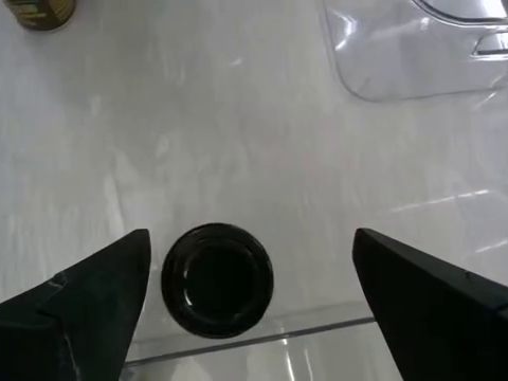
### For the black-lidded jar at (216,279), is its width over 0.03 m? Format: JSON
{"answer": true}

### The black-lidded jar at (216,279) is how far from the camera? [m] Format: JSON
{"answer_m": 0.137}

